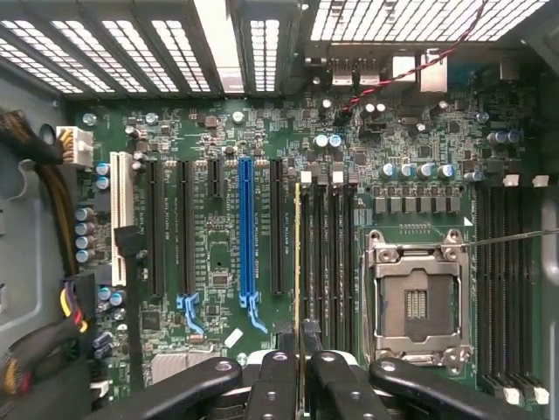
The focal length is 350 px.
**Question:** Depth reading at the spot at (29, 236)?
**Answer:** Roughly 197 mm.

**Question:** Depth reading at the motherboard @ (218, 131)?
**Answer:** Roughly 235 mm.

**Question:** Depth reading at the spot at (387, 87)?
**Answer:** Roughly 224 mm.

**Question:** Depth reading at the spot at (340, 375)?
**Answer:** Roughly 96 mm.

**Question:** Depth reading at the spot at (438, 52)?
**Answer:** Roughly 208 mm.

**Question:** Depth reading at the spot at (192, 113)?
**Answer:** Roughly 234 mm.

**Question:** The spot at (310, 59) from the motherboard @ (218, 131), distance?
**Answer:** Just about 76 mm.

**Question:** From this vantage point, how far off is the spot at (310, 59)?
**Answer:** Roughly 210 mm.

